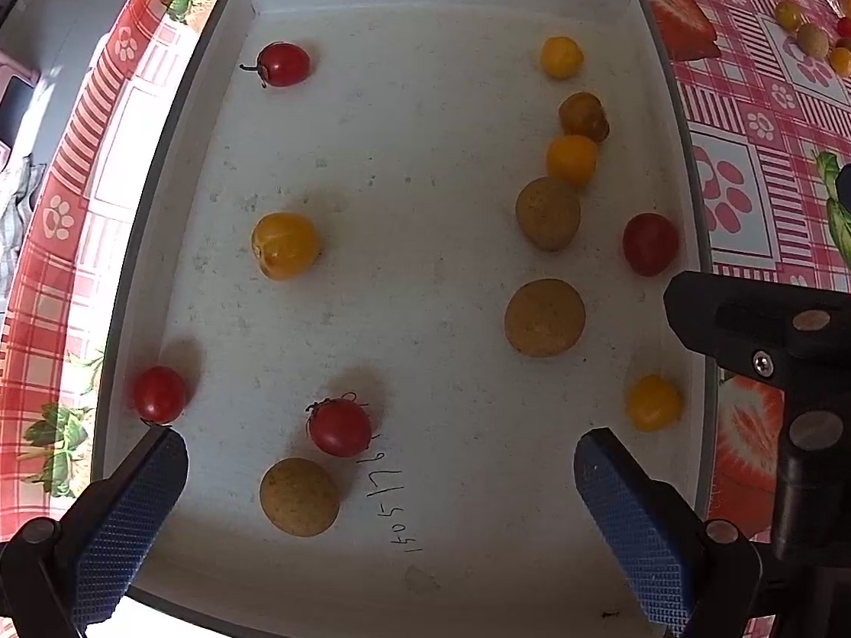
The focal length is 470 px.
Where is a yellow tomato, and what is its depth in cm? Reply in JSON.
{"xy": [283, 237], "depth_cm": 16.1}
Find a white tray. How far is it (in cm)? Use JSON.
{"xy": [414, 133], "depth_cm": 19.1}
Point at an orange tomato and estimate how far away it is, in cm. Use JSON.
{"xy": [572, 158], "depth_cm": 16.3}
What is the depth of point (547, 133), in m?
0.185
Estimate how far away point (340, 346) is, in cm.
17.0
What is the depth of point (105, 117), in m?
0.178
